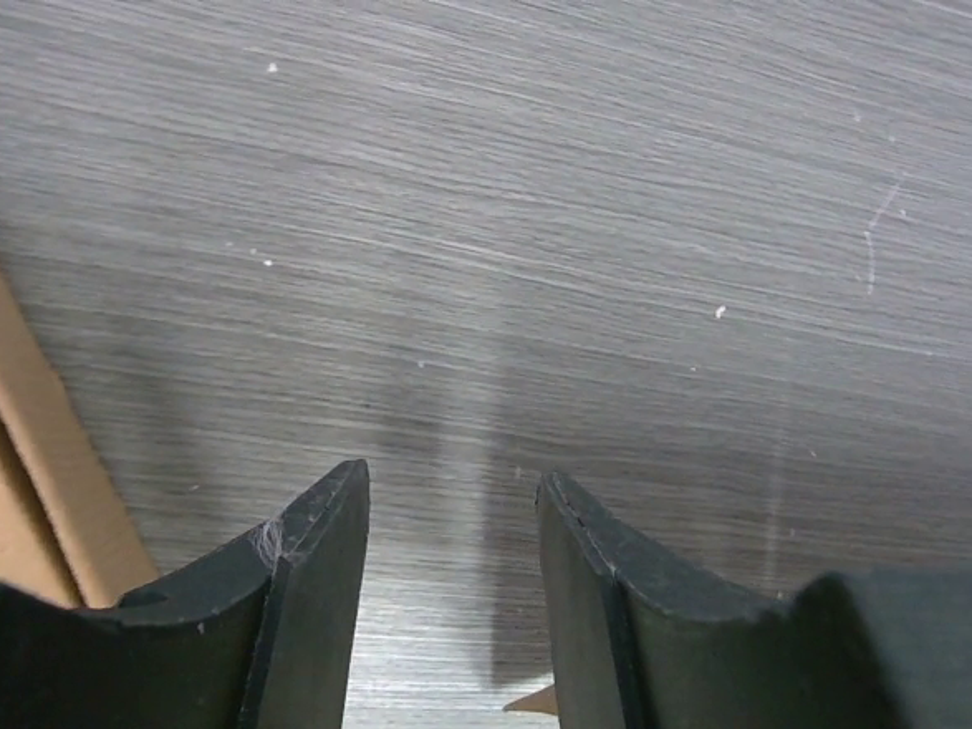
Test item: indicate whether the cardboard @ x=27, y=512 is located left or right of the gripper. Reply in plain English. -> The cardboard @ x=27, y=512 lies to the gripper's left.
